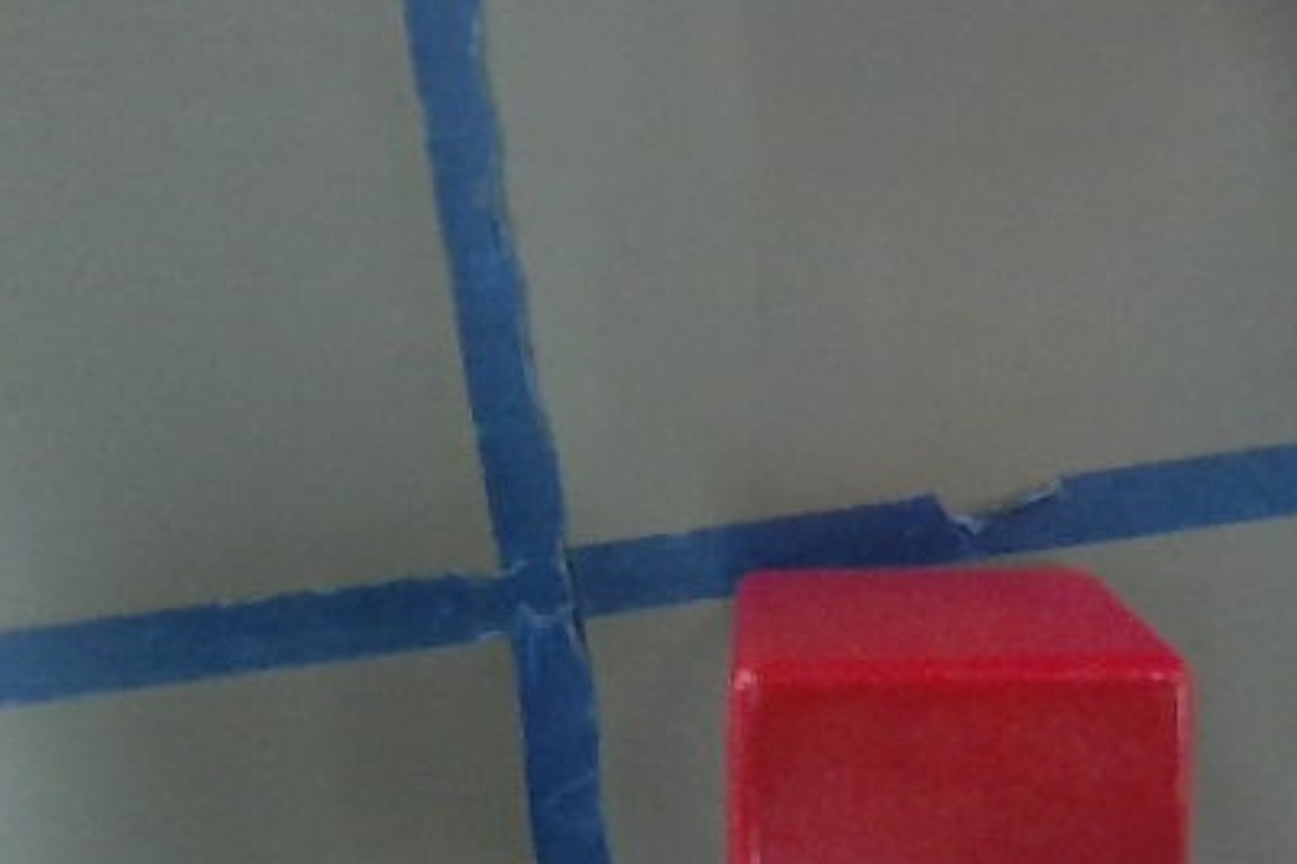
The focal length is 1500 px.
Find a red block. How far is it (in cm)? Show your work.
Location: (959, 742)
Opposite edges: (732, 836), (1185, 836)
Size in pixels = 1185 − 732 = 453 px
Actual size ≈ 4.7 cm
Distance from the camera = focal length × actual size ÷ size in pixels = 1500 × 4.7 ÷ 453 = 15.6 cm
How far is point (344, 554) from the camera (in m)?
0.196
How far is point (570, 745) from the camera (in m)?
0.201
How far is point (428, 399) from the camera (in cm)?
19.4
